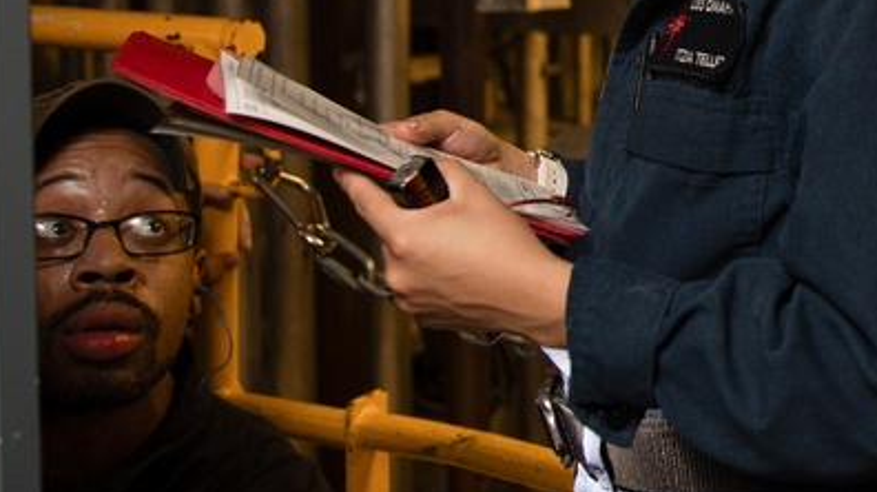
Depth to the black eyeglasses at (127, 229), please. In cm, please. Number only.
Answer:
172.8
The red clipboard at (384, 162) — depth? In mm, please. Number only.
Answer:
1326
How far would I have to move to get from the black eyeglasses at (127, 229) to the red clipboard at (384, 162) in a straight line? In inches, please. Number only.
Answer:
19.0
